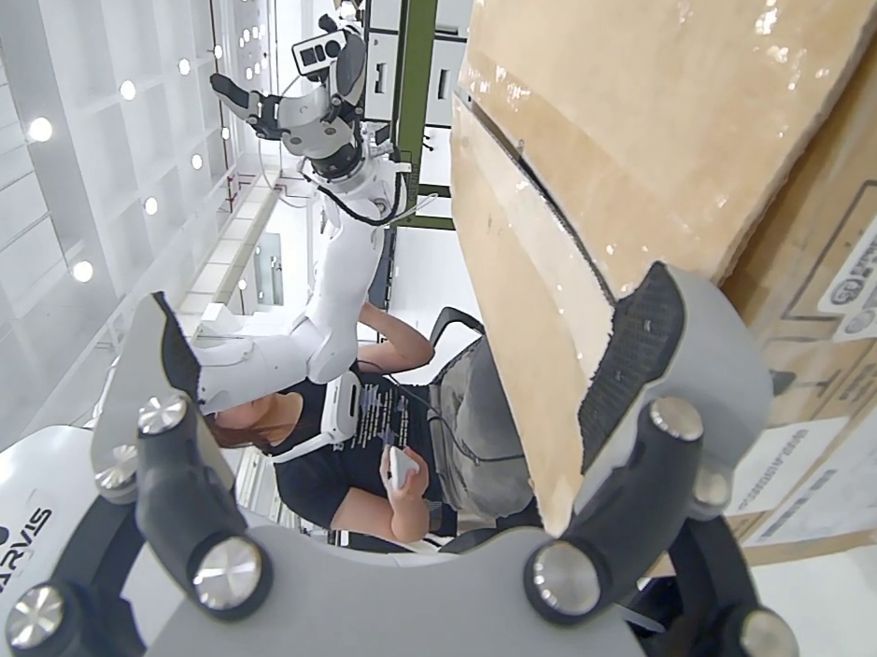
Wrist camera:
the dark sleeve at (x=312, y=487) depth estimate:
86.9 cm.
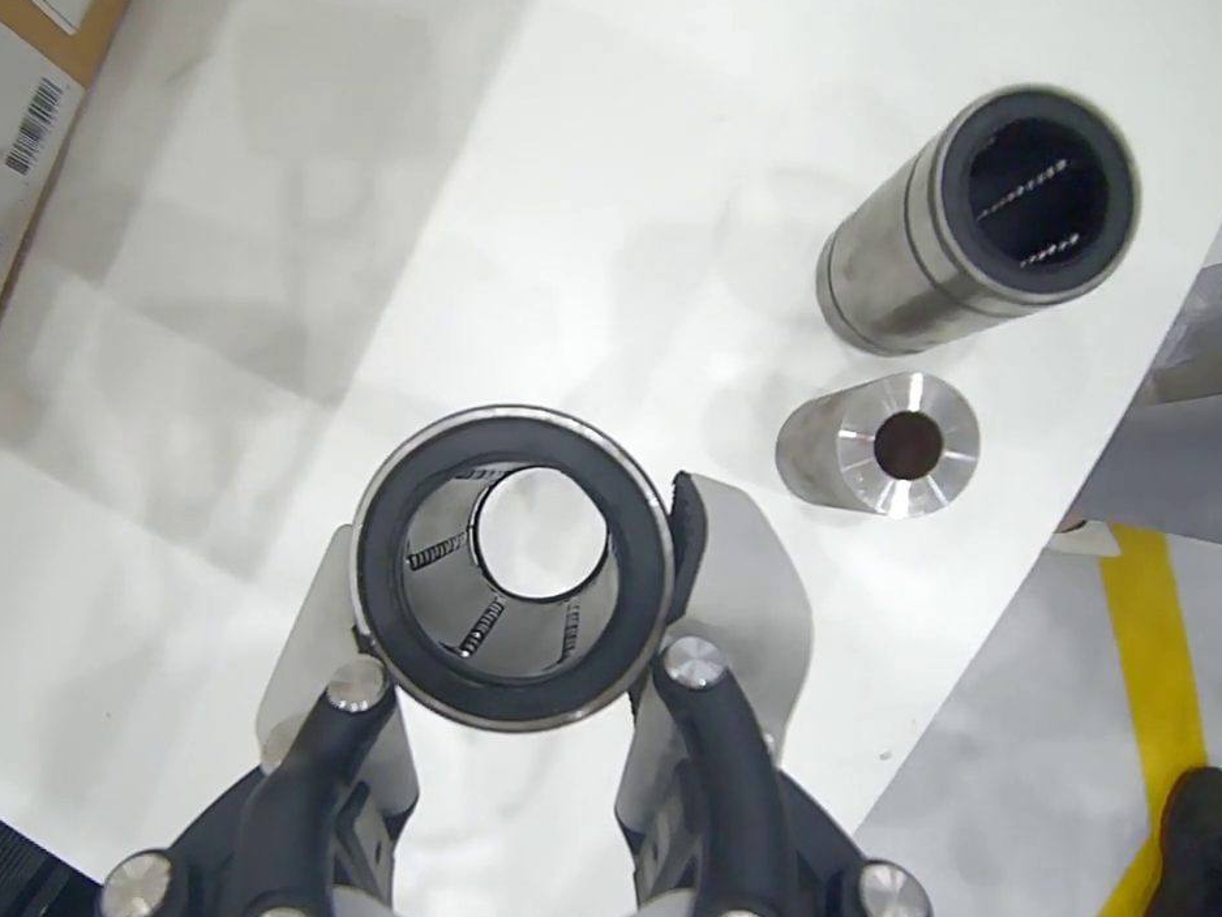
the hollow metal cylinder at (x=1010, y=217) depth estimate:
16.2 cm.
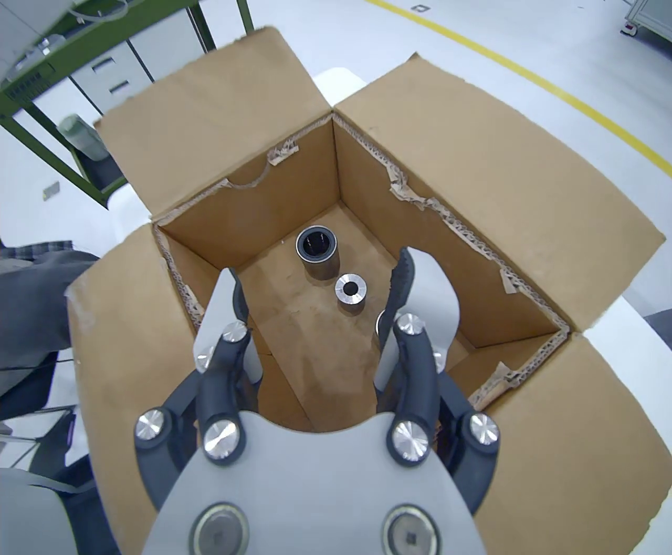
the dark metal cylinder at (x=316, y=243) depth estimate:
33.0 cm.
